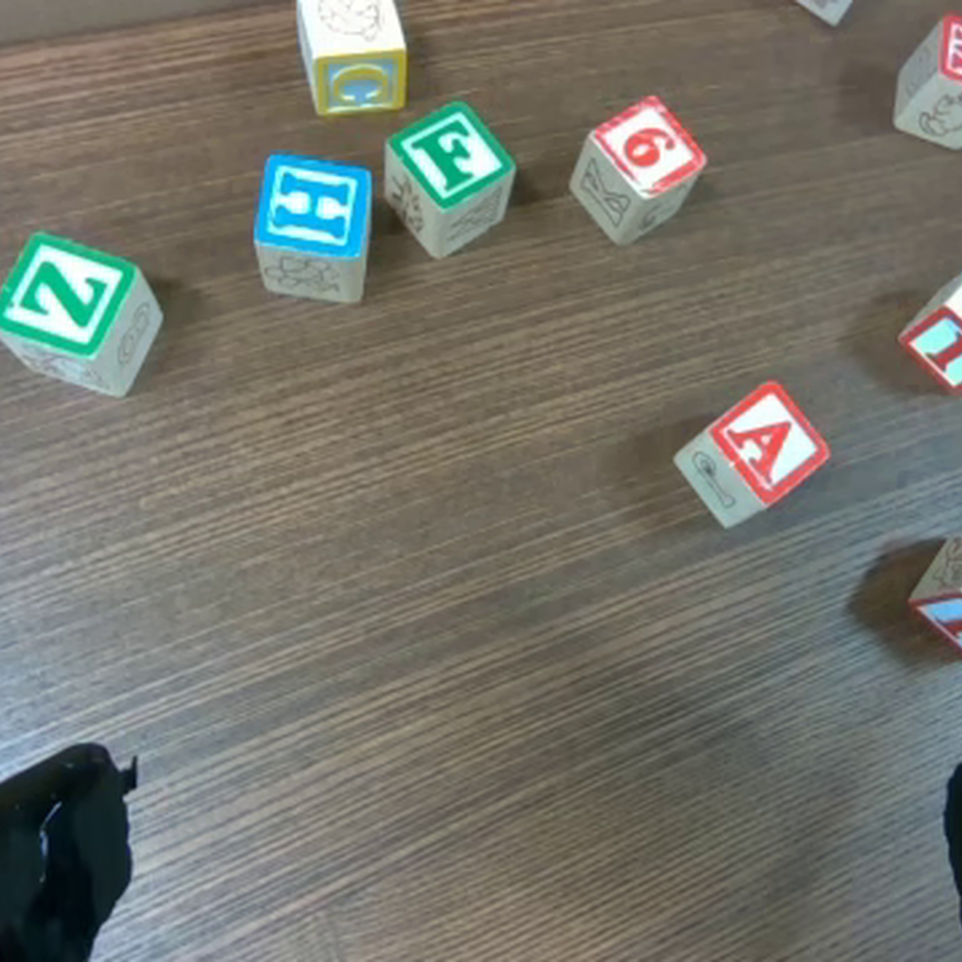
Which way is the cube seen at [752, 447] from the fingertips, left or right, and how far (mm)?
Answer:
Right 58 millimetres.
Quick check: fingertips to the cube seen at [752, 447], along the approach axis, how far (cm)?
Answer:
16.3 centimetres.
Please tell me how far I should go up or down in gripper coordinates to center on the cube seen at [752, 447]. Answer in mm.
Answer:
Down 31 millimetres.
